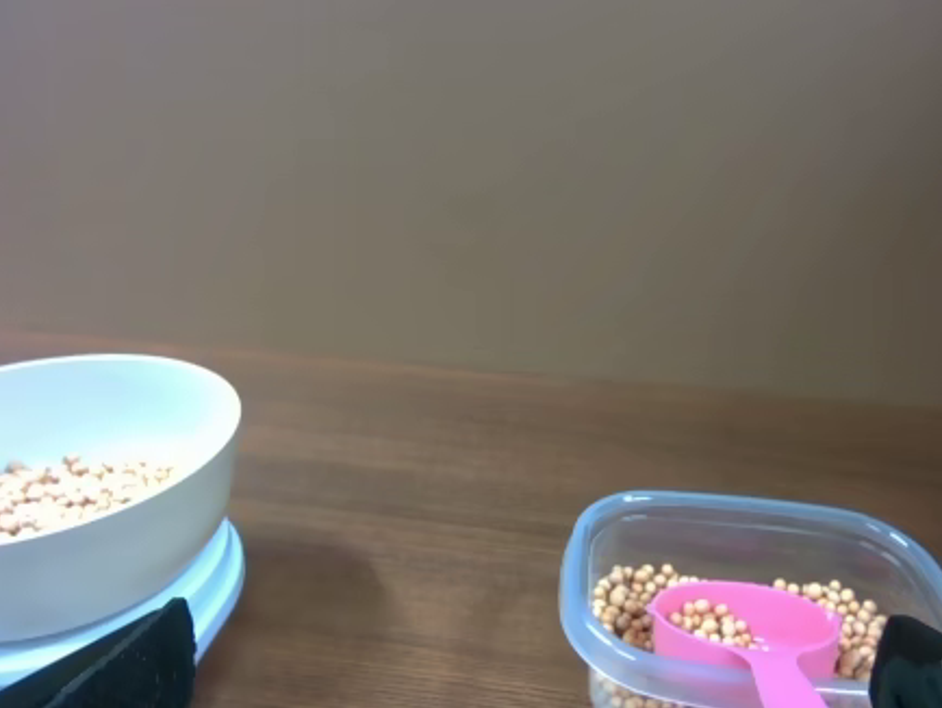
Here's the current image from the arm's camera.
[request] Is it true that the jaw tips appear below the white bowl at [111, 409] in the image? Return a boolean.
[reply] true
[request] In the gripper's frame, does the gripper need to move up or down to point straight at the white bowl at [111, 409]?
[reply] down
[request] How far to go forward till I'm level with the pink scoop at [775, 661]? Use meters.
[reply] 0.111 m
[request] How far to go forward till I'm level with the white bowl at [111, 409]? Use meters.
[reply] 0.264 m
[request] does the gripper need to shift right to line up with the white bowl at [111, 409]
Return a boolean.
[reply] false
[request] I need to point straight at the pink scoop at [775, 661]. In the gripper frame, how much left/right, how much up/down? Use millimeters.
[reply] 83 mm to the right; 115 mm down
